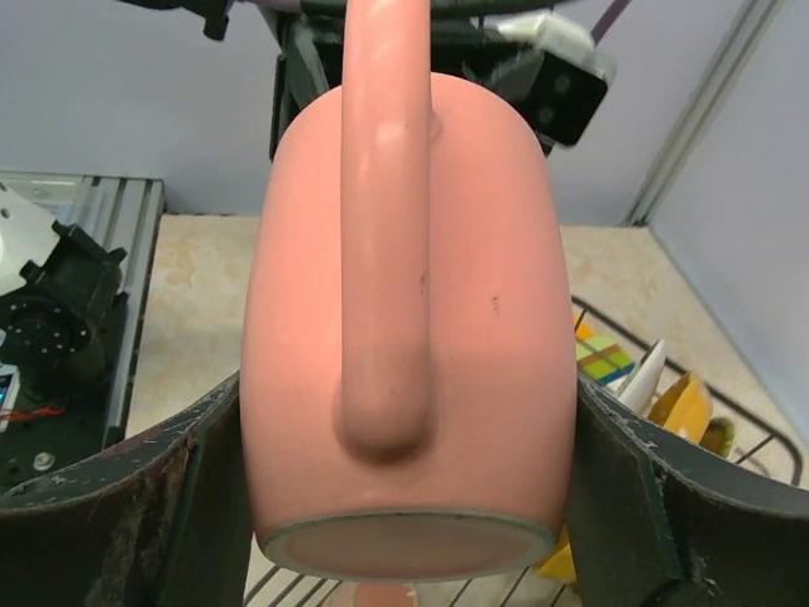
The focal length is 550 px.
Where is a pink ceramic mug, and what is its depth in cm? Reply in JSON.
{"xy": [410, 350], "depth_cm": 8.3}
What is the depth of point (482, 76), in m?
0.208
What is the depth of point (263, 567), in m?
0.416
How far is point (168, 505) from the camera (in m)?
0.081
